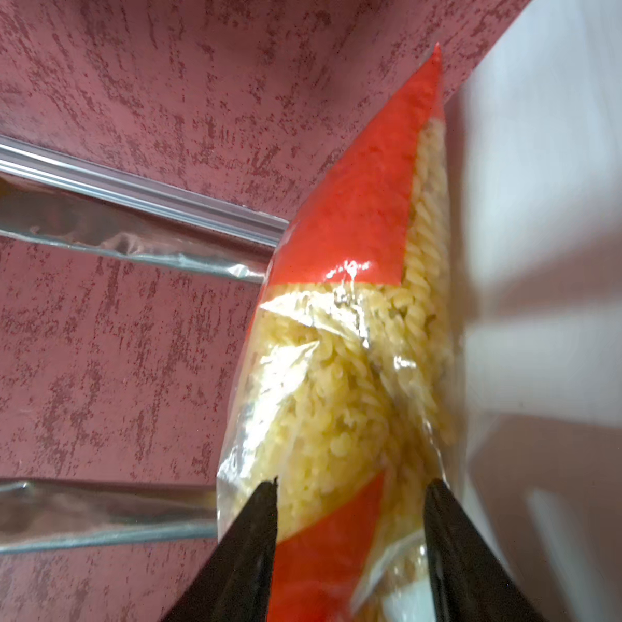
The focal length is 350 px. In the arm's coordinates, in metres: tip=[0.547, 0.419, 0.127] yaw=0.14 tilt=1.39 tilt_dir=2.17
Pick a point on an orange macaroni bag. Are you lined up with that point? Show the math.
Orange macaroni bag: at (342, 413)
Going straight down, the gripper lands at: (349, 502)
Gap right in the picture ≈ 0.002 m
Gap up in the picture ≈ 0.023 m
Picture right, in the arm's axes = (cos(yaw), sin(yaw)) = (cos(0.14), sin(0.14)) = (0.990, 0.140)
Picture up, in the arm's axes = (-sin(yaw), cos(yaw)) = (-0.140, 0.990)
Move = gap right × picture right + gap up × picture up = 0.002 × (0.990, 0.140) + 0.023 × (-0.140, 0.990) = (-0.001, 0.023) m
Target = tip + move = (0.547, 0.419) + (-0.001, 0.023) = (0.546, 0.442) m
Distance to move = √((-0.001)² + 0.023²) = 0.023 m
Lined up (within 0.02 m)? 0.023 ≥ 0.02, so no
